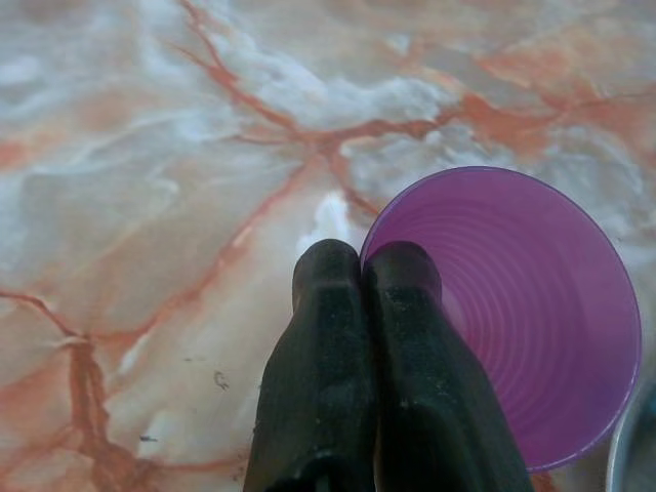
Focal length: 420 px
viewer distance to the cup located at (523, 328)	5.4 inches
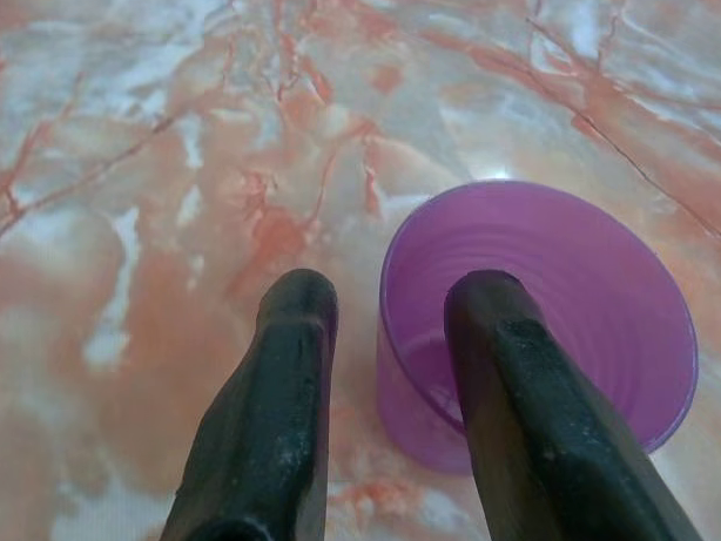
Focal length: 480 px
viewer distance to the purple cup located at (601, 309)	5.1 inches
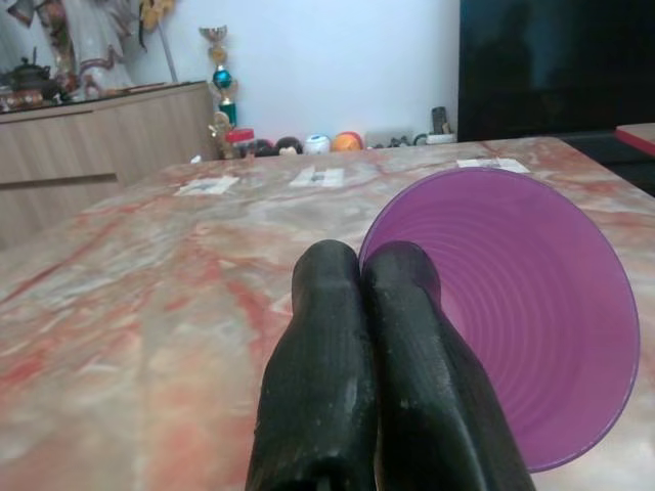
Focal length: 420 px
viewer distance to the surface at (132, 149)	41.4 inches
